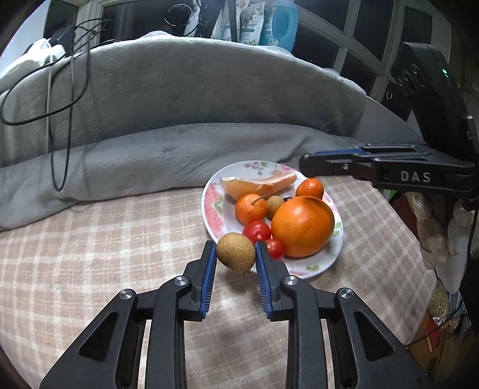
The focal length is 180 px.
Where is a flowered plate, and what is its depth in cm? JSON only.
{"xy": [217, 204], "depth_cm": 21.2}
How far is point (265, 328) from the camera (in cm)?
14.3
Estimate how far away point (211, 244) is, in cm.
11.5
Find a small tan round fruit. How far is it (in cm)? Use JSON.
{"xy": [275, 201], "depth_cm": 21.8}
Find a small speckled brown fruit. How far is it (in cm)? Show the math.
Position in the image: (235, 250)
Endpoints: (227, 267), (245, 236)
Apparent size = √((245 - 227)² + (267 - 236)²) = 36 px
Actual size ≈ 2.3 cm
Depth = focal length × actual size / apparent size = 180 × 2.3 / 36 = 11.5 cm
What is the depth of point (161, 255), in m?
0.18
